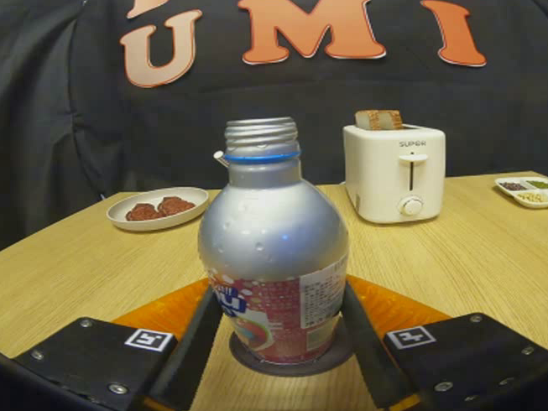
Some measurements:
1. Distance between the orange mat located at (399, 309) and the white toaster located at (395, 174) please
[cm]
Just about 32.3 cm.
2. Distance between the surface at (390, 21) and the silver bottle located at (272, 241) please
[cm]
Just about 83.0 cm.
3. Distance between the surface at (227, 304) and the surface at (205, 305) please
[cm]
Just about 1.1 cm.
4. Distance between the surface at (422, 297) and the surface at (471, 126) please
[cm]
Just about 66.0 cm.
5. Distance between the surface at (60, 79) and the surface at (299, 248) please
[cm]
Just about 127.7 cm.
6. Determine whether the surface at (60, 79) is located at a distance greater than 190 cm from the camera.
no
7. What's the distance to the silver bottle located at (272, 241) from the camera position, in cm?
Looks like 9.7 cm.
